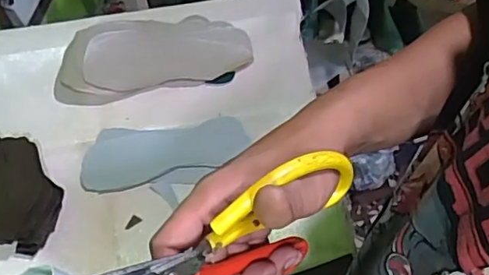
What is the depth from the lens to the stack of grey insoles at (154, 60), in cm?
93.4
